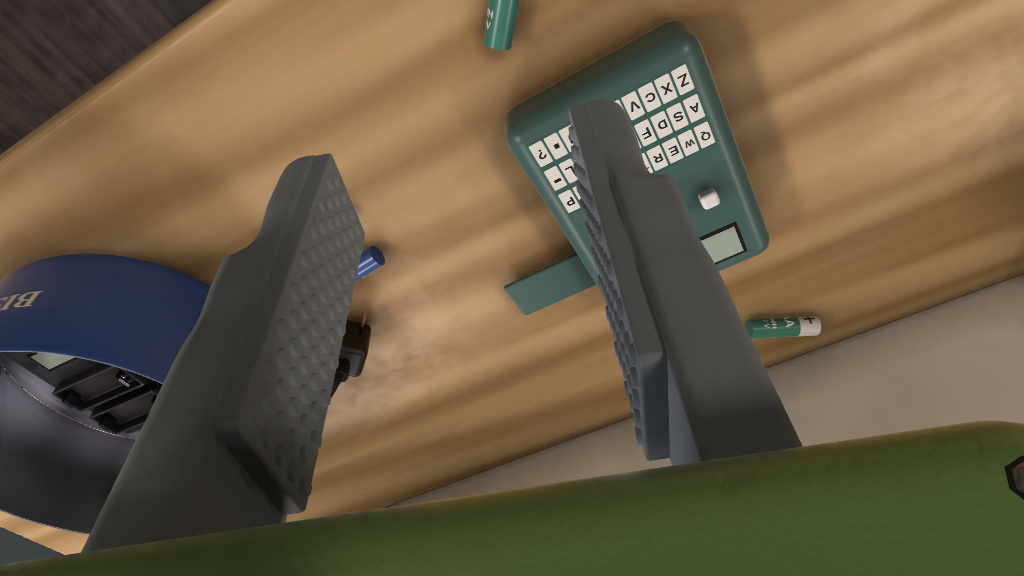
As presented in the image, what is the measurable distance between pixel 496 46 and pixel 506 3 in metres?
0.020

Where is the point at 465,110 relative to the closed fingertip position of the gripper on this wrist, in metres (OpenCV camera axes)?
(-0.014, -0.066, 0.197)

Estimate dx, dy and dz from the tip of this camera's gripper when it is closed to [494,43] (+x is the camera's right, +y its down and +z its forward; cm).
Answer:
(0.3, -8.8, 16.1)

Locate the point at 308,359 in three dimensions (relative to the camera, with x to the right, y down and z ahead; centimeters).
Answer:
(-3.3, 1.1, 10.0)

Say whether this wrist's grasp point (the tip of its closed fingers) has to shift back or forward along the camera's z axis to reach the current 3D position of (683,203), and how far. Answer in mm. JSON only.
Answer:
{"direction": "back", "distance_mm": 49}

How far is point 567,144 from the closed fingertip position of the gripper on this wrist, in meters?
0.183

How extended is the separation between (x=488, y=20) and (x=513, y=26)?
0.012m

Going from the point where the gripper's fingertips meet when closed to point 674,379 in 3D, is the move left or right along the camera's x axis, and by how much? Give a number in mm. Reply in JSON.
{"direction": "right", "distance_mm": 30}

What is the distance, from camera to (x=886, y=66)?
0.334 meters

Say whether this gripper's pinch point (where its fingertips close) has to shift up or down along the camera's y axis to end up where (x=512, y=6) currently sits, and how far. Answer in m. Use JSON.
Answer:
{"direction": "up", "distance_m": 0.101}

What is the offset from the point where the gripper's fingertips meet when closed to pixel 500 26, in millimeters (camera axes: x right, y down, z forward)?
(6, -94, 155)

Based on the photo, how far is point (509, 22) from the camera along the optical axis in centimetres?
29.7

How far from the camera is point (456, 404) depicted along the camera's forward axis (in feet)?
1.645

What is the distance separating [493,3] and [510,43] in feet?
0.068

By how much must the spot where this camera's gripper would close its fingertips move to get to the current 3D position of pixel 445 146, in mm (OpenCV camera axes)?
(-26, -49, 210)

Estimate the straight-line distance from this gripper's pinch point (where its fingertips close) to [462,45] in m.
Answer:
0.198

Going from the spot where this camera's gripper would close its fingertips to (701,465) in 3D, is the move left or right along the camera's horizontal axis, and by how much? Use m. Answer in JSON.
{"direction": "right", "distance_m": 0.027}

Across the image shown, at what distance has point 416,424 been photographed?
51.6 cm

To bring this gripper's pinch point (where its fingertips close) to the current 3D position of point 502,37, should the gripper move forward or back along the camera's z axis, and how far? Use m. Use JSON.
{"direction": "forward", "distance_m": 0.159}

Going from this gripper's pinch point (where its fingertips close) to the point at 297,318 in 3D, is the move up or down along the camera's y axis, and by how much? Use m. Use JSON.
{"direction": "down", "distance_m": 0.036}
